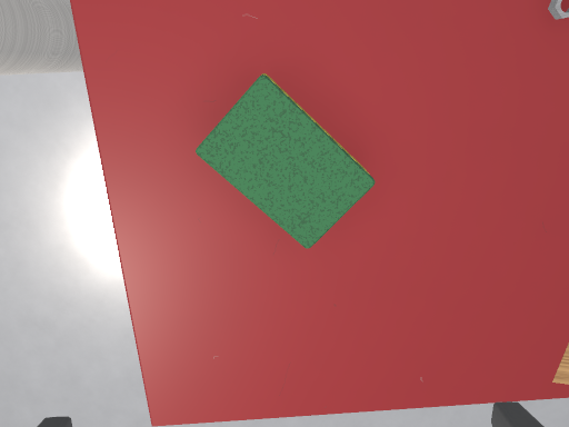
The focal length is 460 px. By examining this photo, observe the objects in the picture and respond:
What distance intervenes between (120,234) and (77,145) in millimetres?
677

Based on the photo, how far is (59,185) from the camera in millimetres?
963

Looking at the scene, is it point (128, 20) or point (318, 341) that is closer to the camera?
point (128, 20)

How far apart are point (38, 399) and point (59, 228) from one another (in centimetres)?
46.6

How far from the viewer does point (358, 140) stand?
1.090 ft

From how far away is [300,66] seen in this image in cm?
31.5

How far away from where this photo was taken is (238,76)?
0.32 meters

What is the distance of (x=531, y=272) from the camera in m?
0.37

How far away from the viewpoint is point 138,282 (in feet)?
1.19

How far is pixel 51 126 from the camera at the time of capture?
924mm

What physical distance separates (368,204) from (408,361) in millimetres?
149

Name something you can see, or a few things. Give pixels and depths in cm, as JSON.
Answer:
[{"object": "nut", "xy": [557, 10], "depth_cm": 30.0}, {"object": "sponge", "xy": [285, 162], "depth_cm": 29.5}]

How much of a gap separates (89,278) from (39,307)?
14.3cm

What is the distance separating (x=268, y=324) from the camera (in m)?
0.38

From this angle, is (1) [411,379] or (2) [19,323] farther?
(2) [19,323]

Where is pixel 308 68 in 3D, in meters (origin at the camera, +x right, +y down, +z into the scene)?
(0.016, -0.100, 0.316)

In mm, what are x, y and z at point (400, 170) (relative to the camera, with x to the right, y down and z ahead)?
(86, -32, 340)

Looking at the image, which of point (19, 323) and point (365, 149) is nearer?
point (365, 149)
